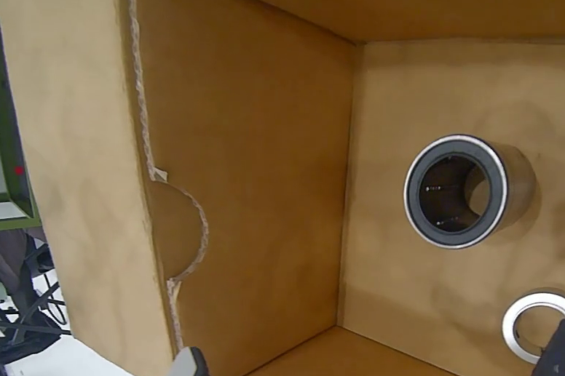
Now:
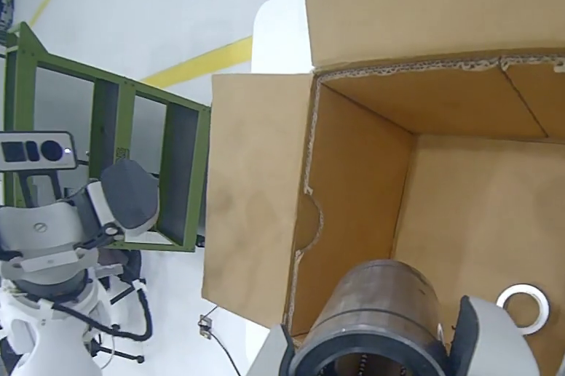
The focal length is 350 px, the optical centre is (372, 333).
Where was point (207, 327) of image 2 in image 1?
hidden
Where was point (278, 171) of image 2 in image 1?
[104, 141]
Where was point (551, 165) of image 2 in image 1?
out of view
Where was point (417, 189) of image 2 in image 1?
[370, 138]
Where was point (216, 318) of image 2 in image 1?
hidden
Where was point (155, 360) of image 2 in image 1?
hidden
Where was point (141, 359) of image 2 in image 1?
hidden
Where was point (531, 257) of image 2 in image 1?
[558, 247]
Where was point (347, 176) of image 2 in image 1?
[239, 133]
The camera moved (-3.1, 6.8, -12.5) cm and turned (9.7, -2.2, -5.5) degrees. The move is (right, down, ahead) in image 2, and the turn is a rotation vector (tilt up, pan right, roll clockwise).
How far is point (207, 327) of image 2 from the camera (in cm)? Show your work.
Match in image 1: hidden, so can't triangulate
Estimated depth: about 189.7 cm
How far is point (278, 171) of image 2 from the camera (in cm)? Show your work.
Match in image 1: (104, 141)
Lens distortion: too large to triangulate
Estimated depth: about 30.6 cm
